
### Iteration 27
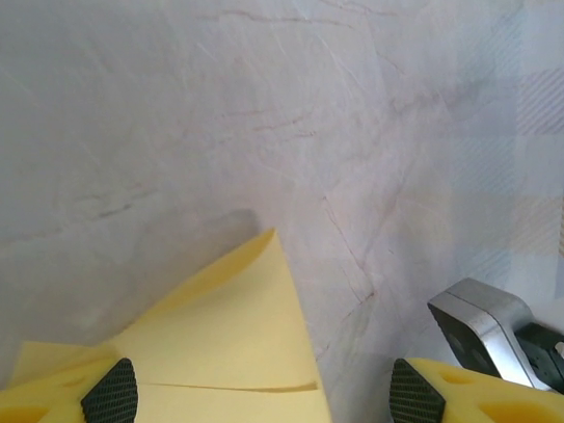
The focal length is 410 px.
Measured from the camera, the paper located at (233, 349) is 0.12 m away.
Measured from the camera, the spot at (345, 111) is 0.16 m away.
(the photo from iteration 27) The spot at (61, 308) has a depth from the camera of 0.08 m.

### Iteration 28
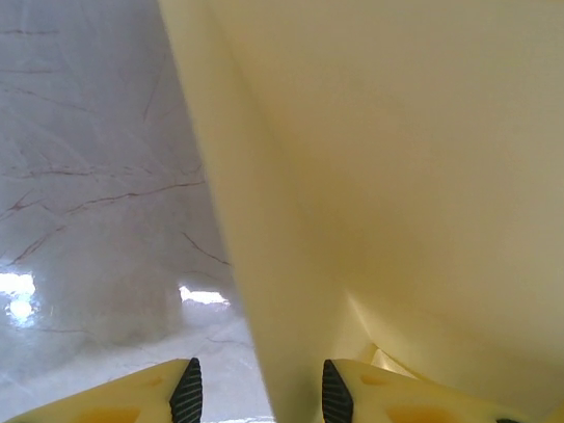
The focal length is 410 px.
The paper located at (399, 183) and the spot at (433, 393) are 0.05 m apart.
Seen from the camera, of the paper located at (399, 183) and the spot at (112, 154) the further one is the paper located at (399, 183).
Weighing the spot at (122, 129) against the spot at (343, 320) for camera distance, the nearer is the spot at (122, 129).
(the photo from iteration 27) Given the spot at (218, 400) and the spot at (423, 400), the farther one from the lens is the spot at (218, 400).
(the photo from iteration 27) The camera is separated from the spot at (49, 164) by 0.08 m.
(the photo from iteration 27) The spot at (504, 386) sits 0.07 m from the camera.
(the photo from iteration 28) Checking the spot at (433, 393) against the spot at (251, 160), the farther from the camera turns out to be the spot at (251, 160).
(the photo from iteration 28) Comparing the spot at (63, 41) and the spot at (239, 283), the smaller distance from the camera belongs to the spot at (63, 41).
